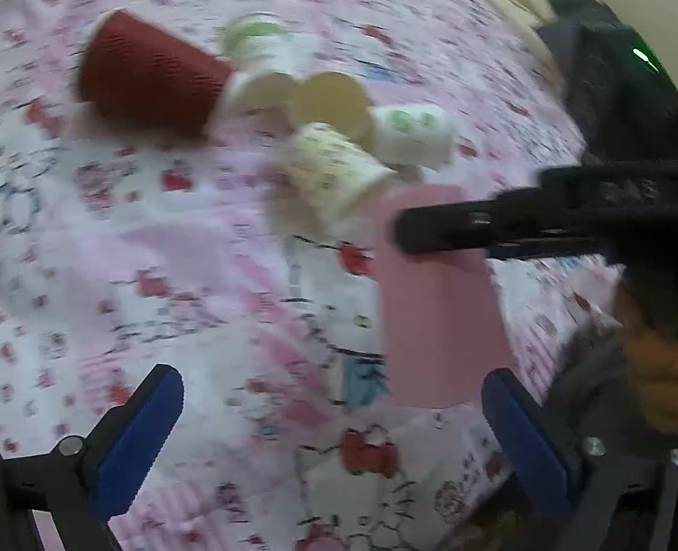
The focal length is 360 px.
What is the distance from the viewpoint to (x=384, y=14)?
46.9 centimetres

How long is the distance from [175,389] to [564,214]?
0.139 m

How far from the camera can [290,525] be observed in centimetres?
17.9

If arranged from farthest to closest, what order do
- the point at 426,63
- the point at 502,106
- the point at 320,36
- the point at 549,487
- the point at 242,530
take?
the point at 502,106 > the point at 426,63 > the point at 320,36 > the point at 242,530 > the point at 549,487

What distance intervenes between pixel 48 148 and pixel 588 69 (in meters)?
0.364

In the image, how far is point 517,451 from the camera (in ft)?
0.277

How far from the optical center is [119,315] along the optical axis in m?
0.194

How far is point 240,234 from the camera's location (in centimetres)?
25.6

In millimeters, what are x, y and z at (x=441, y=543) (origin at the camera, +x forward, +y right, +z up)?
(221, 84, -216)

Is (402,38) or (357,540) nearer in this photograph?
(357,540)

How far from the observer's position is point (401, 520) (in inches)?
8.31

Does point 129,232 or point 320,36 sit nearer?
point 129,232

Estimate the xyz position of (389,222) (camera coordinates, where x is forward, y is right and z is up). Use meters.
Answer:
(0.156, 0.022, 0.023)

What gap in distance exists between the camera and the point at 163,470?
0.157m

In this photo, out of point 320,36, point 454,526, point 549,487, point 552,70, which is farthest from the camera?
point 552,70

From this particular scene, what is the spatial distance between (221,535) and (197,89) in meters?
0.294

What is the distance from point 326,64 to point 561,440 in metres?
0.423

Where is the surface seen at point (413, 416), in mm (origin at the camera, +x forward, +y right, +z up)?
(243, 55, -103)

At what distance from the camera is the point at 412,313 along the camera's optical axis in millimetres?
145

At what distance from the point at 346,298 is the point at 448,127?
194 mm

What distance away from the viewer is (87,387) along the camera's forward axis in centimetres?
16.2

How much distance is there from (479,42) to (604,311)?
581 millimetres

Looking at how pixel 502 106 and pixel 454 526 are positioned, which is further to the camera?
pixel 502 106
